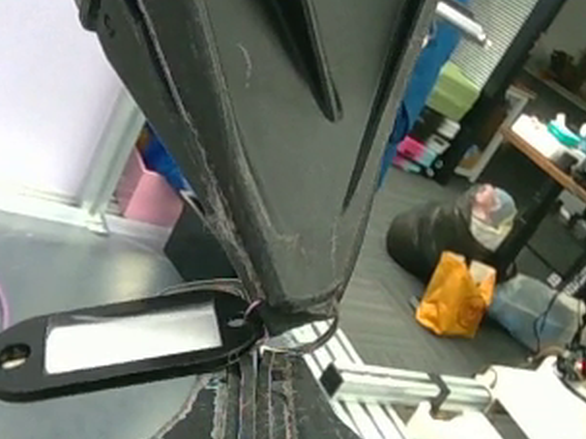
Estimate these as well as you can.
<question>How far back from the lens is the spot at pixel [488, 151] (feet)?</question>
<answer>14.9</answer>
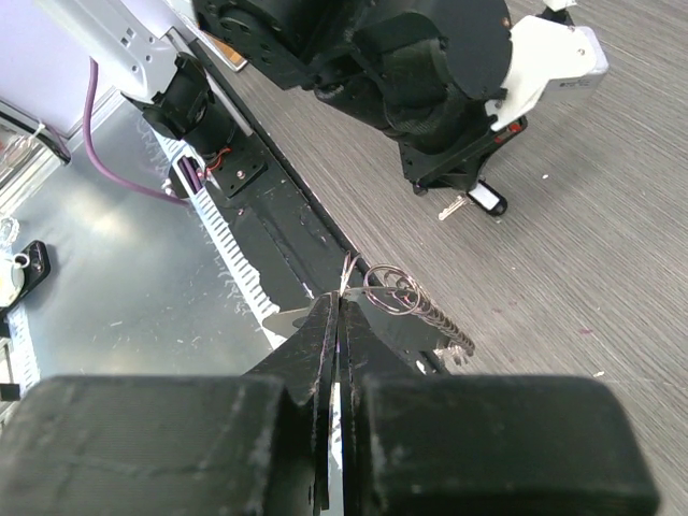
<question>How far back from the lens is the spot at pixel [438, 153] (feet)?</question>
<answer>1.1</answer>
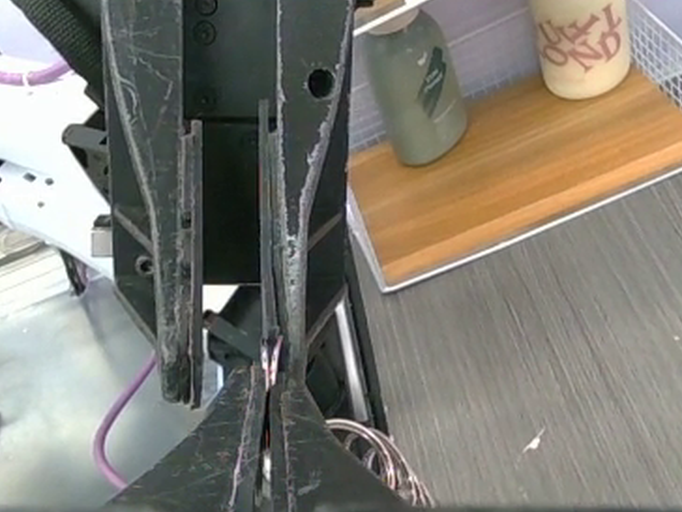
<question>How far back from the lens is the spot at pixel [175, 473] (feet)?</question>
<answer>0.3</answer>
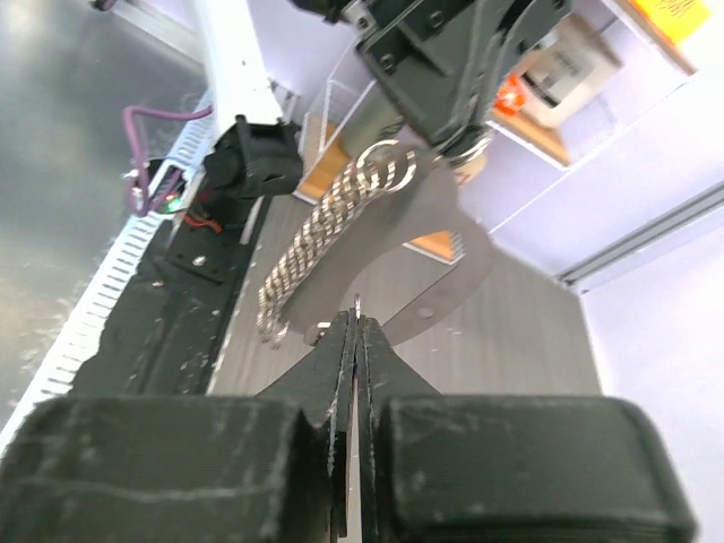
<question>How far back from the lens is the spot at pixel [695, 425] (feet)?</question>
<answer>2.3</answer>
